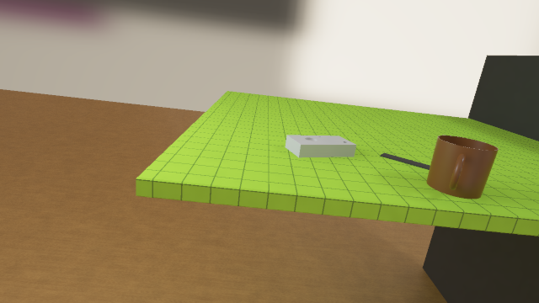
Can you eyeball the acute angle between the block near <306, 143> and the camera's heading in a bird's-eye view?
67°

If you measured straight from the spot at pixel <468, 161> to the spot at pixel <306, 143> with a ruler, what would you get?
27.5cm

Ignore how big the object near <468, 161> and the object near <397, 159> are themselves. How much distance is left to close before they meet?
3.5cm

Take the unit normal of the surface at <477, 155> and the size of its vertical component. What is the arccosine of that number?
89°

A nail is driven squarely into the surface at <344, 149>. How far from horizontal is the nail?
1°

